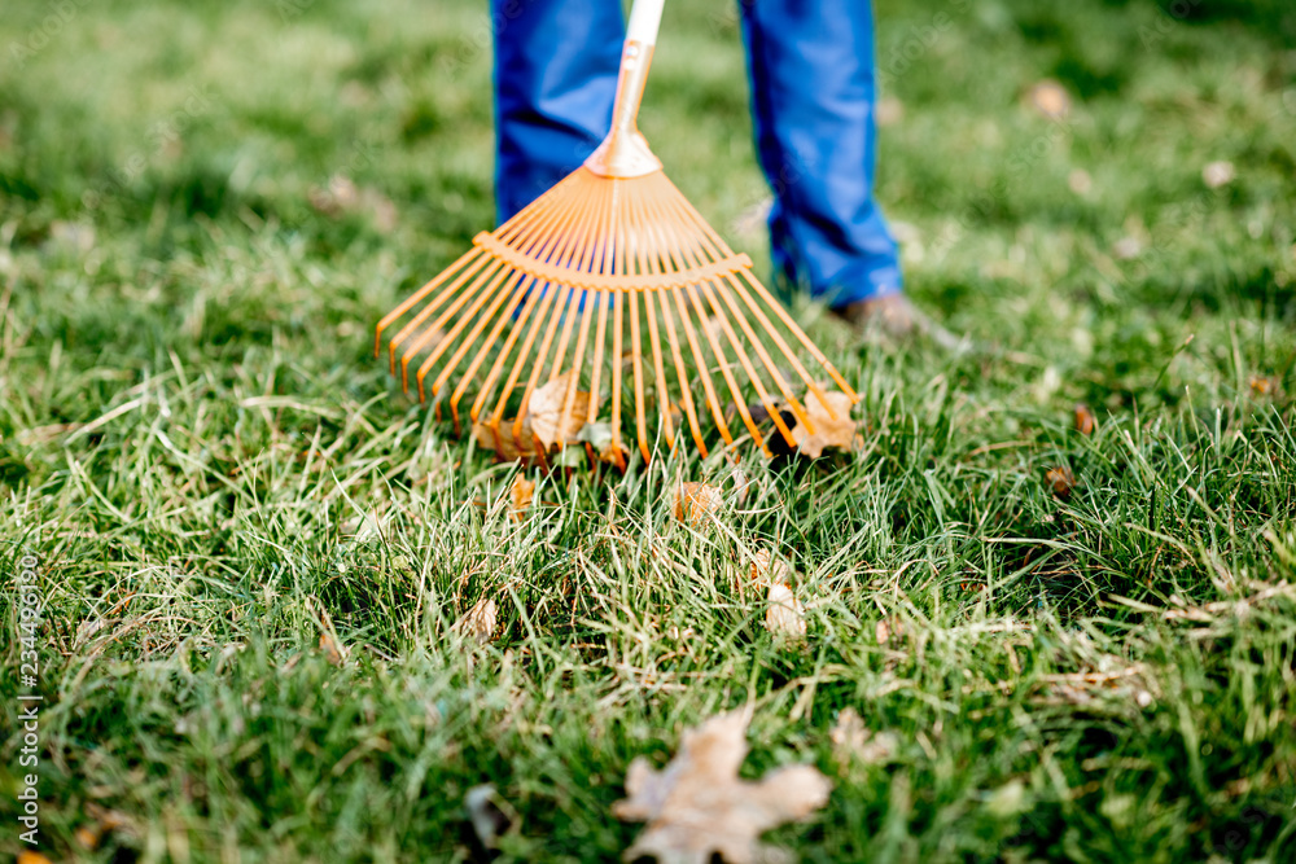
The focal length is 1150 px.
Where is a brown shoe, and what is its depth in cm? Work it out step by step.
Pixel: (894, 320)
Opposite edges: (830, 310), (962, 340)
Span in pixels = √((962 − 830)² + (340 − 310)²) = 135 px
True span ≈ 15.2 cm
Depth = focal length × true span ÷ span in pixels = 1150 × 15.2 ÷ 135 = 129.5 cm
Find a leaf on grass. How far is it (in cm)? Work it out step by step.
Pixel: (554, 412)
Opposite edges: (550, 448), (565, 372)
Span in pixels = √((565 − 550)² + (448 − 372)²) = 77 px
True span ≈ 7.0 cm
Depth = focal length × true span ÷ span in pixels = 1150 × 7.0 ÷ 77 = 104.5 cm
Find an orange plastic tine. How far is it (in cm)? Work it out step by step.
Pixel: (634, 325)
Opposite edges: (629, 196), (644, 460)
Span in pixels = √((644 − 629)² + (460 − 196)²) = 264 px
True span ≈ 23.4 cm
Depth = focal length × true span ÷ span in pixels = 1150 × 23.4 ÷ 264 = 101.9 cm
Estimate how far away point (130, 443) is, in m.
1.05
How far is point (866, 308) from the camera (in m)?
1.31
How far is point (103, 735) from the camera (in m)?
0.82
